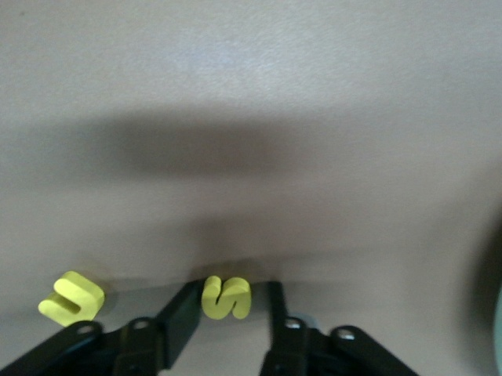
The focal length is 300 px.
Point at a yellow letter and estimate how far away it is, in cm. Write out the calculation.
Pixel: (234, 299)
Edges: (201, 297), (250, 297)
Size in pixels = 250 - 201 = 49 px
Actual size ≈ 2.3 cm
Depth = focal length × actual size / size in pixels = 300 × 2.3 / 49 = 14.1 cm
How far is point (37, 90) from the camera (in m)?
0.126
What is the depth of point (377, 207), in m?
0.146
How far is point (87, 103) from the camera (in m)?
0.129
